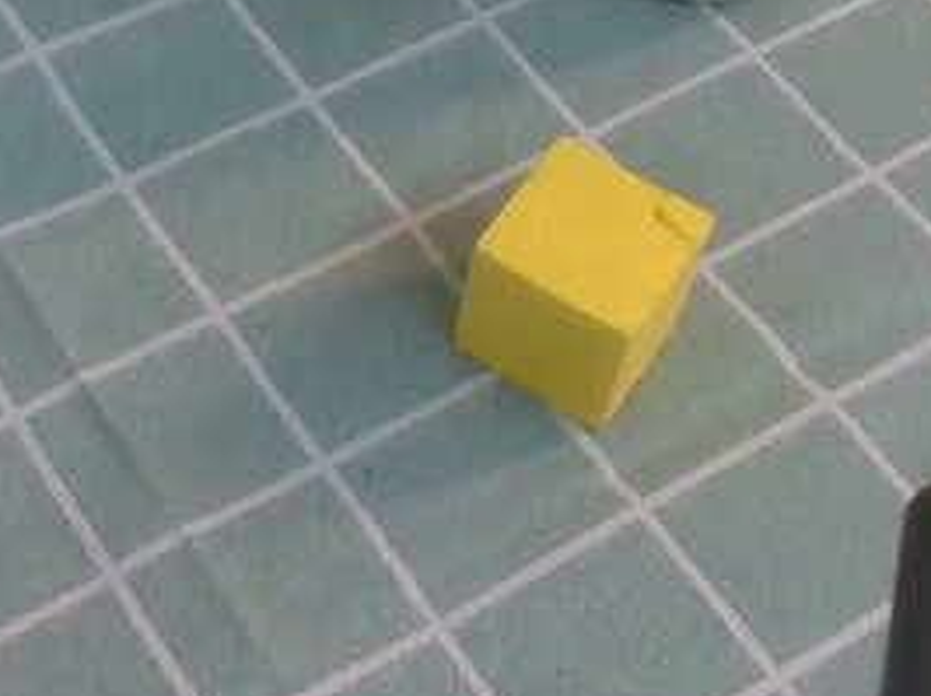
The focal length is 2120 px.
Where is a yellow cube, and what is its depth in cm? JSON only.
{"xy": [579, 278], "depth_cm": 40.3}
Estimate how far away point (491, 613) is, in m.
0.398
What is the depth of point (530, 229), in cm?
41.0
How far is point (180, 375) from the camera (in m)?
0.427
